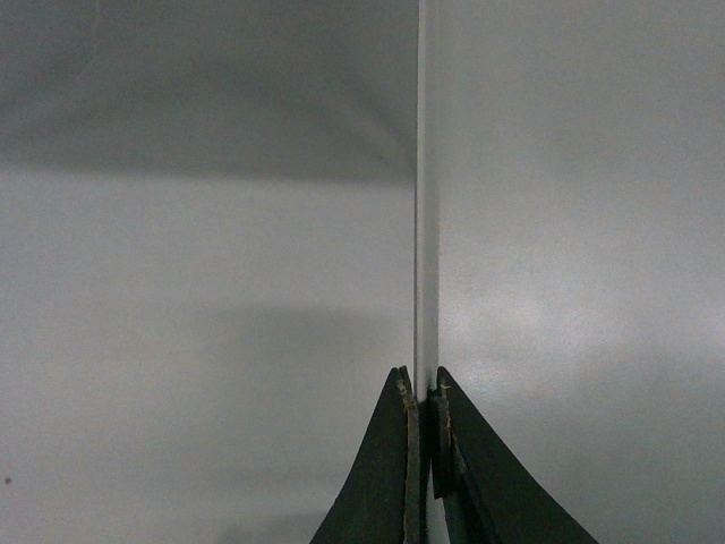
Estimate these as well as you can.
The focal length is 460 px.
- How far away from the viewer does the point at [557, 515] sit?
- 2.5 inches
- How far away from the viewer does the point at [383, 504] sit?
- 2.5 inches
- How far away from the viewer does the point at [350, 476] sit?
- 2.7 inches
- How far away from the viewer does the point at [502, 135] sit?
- 5.9 inches
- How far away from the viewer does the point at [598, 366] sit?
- 4.8 inches
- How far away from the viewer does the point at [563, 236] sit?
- 5.2 inches
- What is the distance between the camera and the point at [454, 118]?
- 6.3 inches
